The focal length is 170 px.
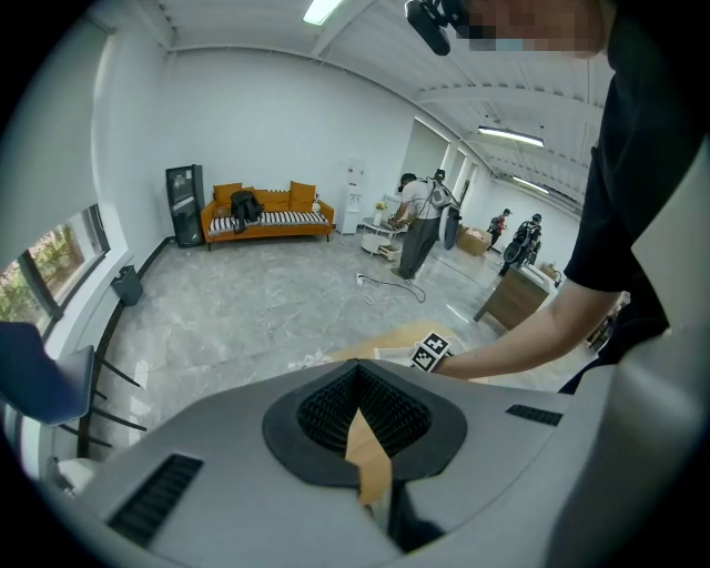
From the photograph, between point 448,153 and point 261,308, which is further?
point 448,153

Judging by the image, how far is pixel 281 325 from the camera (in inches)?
47.79

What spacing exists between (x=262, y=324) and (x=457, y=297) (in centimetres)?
228.4

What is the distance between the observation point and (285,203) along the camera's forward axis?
2.34m

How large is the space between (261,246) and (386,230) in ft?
5.76

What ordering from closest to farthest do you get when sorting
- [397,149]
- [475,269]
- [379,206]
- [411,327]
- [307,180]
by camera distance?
1. [411,327]
2. [379,206]
3. [307,180]
4. [397,149]
5. [475,269]

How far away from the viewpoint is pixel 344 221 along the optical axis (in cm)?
292.6

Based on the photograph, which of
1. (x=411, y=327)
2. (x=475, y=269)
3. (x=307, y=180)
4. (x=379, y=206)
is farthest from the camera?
(x=475, y=269)

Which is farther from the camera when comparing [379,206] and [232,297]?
[379,206]

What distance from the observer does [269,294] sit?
144.9cm

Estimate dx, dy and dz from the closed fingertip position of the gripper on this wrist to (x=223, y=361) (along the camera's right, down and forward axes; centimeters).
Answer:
(-87.7, 47.8, 75.8)

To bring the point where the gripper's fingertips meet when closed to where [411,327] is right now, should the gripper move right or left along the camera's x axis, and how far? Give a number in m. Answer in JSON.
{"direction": "right", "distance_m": 0.273}

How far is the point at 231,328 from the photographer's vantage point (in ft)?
3.52

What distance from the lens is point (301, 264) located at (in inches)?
76.84

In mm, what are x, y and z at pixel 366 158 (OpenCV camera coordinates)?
(193, -2257, 2688)

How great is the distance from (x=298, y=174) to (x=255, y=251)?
1.41 metres

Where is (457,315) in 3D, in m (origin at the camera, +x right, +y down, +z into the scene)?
(1.183, 0.413, 1.763)

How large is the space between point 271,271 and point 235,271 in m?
0.40

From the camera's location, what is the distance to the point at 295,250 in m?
2.22

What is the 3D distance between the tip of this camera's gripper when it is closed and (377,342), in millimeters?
668

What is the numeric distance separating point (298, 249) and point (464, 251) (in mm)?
4174

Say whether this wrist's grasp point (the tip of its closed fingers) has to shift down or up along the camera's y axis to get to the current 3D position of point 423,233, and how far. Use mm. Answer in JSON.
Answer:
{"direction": "up", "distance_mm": 572}

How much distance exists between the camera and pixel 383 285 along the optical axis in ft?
6.37

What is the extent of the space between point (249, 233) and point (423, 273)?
8.196 feet

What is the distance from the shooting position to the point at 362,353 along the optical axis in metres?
0.67

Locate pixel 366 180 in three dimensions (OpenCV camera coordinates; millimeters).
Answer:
(204, -1949, 2976)

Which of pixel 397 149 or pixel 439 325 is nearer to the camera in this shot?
pixel 439 325
